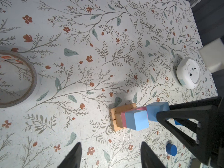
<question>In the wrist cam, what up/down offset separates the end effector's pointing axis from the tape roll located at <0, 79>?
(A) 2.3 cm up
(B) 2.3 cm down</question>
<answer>(A)</answer>
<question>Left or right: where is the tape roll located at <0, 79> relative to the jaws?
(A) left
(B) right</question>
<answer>(A)</answer>
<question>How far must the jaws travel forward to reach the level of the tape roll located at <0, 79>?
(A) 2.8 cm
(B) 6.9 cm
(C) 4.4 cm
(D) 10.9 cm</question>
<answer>(D)</answer>
